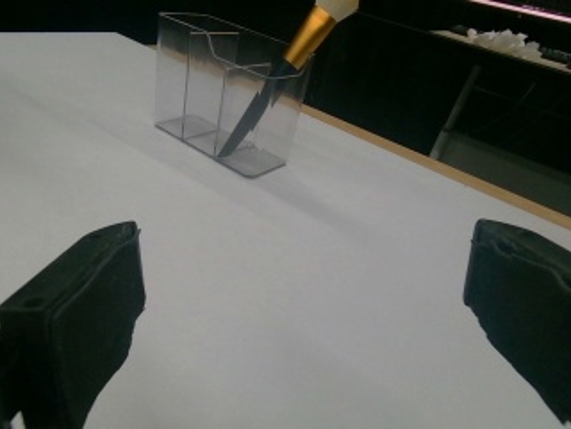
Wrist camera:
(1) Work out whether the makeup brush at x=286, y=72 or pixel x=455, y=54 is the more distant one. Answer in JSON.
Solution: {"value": "pixel x=455, y=54"}
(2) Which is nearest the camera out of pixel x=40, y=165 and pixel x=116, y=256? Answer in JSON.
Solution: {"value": "pixel x=116, y=256"}
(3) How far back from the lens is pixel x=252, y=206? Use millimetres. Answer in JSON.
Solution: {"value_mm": 295}
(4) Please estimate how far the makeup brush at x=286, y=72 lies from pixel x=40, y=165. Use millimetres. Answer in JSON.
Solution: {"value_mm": 201}
